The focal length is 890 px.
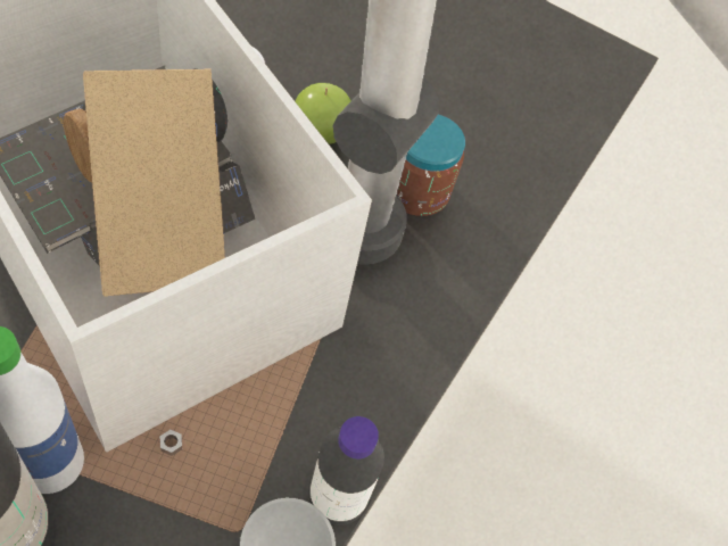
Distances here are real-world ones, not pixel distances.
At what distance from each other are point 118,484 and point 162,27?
482 mm

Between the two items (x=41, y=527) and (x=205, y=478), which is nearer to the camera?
(x=41, y=527)

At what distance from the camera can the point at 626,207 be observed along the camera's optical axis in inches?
83.87

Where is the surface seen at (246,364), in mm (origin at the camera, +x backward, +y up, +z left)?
(-844, -87, 112)

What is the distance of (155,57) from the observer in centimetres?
99.9

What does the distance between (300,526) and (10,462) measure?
0.924ft

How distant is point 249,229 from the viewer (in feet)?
3.142

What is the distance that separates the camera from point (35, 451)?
70.2cm

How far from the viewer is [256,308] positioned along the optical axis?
0.761 m

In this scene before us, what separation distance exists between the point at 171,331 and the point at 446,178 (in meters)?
0.371

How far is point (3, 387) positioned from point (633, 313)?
1.590 m

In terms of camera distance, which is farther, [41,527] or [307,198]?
[307,198]

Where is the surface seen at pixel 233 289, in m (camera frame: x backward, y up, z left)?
(-0.709, -0.013, 0.104)

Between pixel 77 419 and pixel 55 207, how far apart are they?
7.82 inches

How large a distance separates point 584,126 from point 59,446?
2.371ft

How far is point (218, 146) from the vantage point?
88.0cm

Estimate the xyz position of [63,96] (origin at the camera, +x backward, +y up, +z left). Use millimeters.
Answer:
(-963, 192, 327)

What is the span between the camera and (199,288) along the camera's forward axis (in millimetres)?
675

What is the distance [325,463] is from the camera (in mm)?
718

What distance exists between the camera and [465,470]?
1.731 metres
